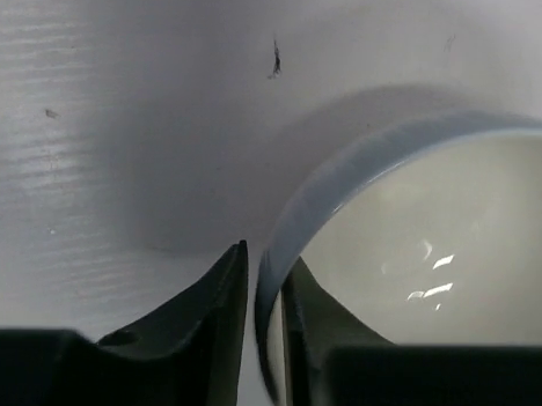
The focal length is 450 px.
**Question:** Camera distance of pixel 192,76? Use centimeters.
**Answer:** 13.9 cm.

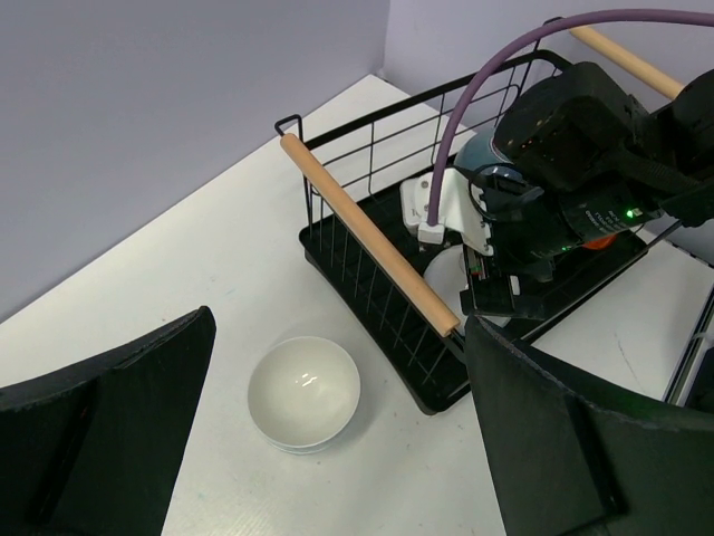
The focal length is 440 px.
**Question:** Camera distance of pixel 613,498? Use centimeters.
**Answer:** 6.4 cm.

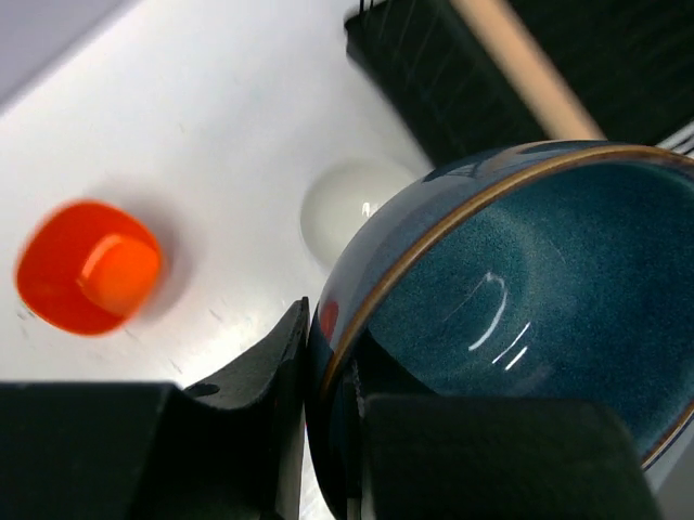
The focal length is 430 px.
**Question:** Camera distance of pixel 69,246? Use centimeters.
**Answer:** 40.3 cm.

